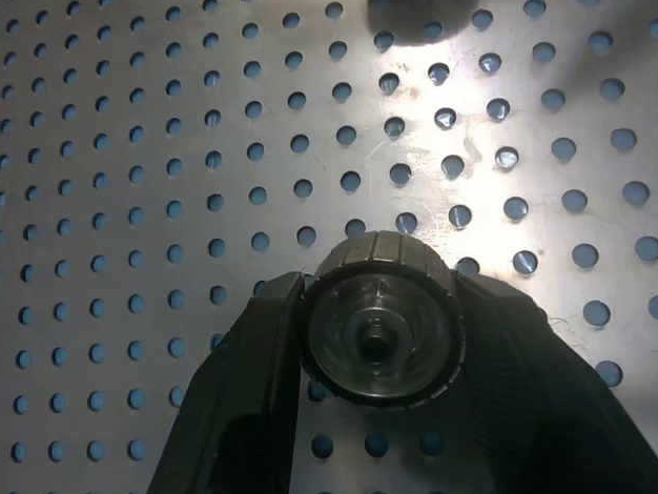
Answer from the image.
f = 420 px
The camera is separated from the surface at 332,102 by 132 millimeters.
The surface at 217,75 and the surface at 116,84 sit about 42 millimeters from each other.
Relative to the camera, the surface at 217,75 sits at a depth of 145 millimeters.
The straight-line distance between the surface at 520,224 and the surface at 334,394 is 68 millimeters.
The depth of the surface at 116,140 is 149 millimeters.
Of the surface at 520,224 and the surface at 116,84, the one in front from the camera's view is the surface at 520,224.
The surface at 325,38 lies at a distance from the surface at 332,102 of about 24 millimeters.
